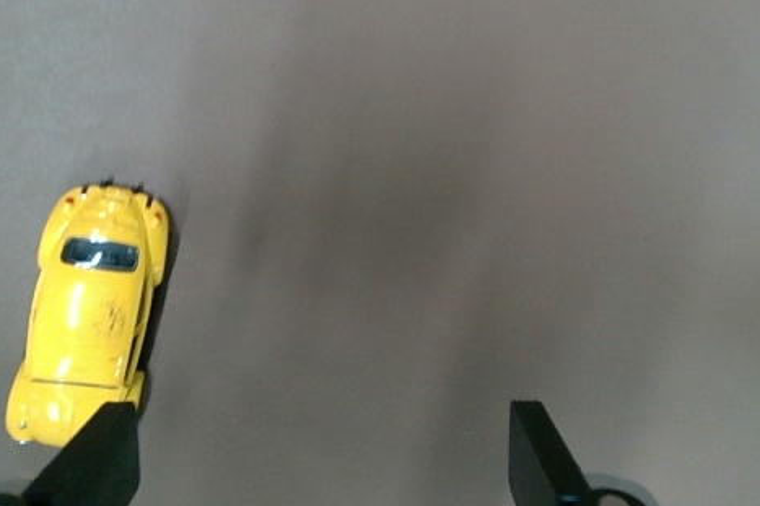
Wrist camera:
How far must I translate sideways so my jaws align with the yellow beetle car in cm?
8.6 centimetres to the left
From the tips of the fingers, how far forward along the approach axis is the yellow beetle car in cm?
7.3 centimetres
